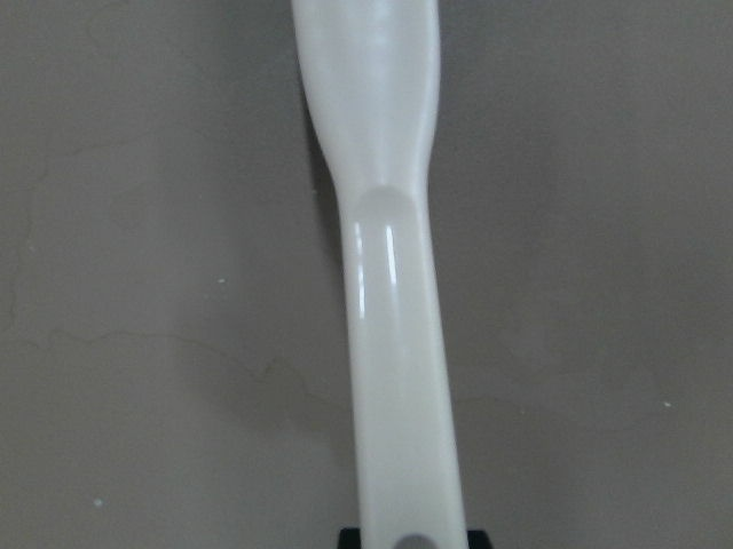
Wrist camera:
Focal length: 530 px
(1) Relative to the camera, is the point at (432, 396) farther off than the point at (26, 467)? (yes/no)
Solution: No.
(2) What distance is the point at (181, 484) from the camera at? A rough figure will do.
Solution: I'd say 0.20 m.
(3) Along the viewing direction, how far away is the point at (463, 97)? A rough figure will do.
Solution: 0.19 m, roughly.
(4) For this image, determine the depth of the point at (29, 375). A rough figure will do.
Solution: I'd say 0.20 m.
